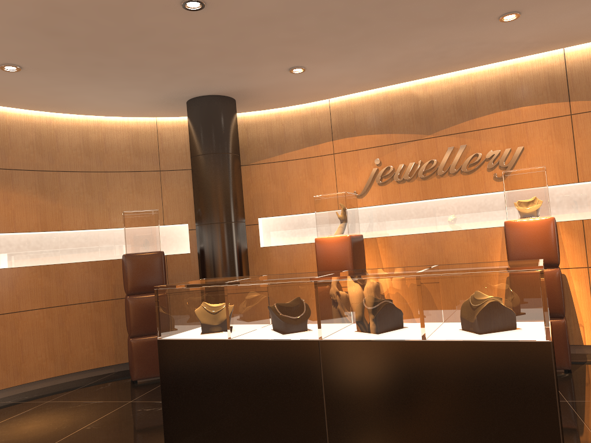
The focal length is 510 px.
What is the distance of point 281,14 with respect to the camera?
417 centimetres

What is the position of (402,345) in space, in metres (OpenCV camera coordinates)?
(0.60, 0.69, 2.85)

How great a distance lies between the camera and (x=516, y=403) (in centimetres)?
259

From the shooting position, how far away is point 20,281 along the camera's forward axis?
5.97 metres

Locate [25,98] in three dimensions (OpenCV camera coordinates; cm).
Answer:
(-301, -137, 569)

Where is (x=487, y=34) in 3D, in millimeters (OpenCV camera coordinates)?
(1868, -1812, 4968)

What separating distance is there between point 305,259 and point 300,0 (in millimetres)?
3697

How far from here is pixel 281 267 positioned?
6986mm

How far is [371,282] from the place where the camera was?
2.93m

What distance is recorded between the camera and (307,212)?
691cm

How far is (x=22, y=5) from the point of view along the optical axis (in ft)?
12.1

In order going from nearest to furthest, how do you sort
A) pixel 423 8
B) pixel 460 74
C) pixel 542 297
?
pixel 542 297, pixel 423 8, pixel 460 74

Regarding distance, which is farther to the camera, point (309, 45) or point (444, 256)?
point (444, 256)

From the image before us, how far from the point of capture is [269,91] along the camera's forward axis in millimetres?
6179

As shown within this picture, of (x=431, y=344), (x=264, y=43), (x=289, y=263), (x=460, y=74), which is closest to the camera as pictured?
(x=431, y=344)

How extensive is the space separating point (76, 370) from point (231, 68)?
4.10 meters

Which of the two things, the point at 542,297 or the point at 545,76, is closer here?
the point at 542,297

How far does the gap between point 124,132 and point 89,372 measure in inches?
123

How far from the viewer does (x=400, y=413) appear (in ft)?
9.35

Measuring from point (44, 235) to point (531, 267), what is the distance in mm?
5578

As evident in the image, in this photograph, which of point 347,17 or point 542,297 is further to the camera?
point 347,17

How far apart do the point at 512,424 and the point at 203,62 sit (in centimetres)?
411

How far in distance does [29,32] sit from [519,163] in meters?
5.04
